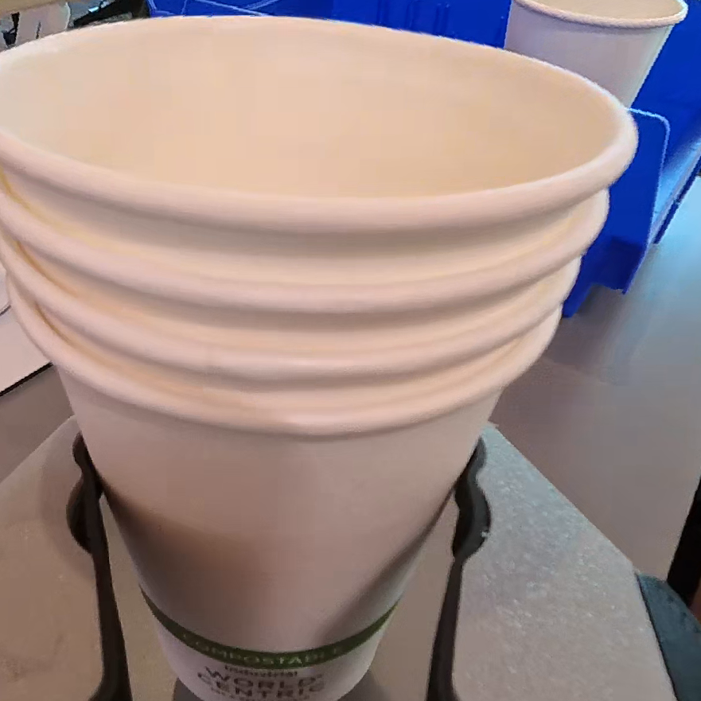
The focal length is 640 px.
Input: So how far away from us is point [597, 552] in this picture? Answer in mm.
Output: I'd say 93 mm.
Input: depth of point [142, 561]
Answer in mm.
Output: 110 mm.
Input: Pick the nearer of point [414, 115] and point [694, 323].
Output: I'd say point [414, 115].
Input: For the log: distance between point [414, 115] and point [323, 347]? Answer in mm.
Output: About 73 mm, straight-line.
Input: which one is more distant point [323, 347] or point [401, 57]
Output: Point [401, 57] is deeper.
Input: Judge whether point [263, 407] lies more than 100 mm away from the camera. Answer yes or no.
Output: No.
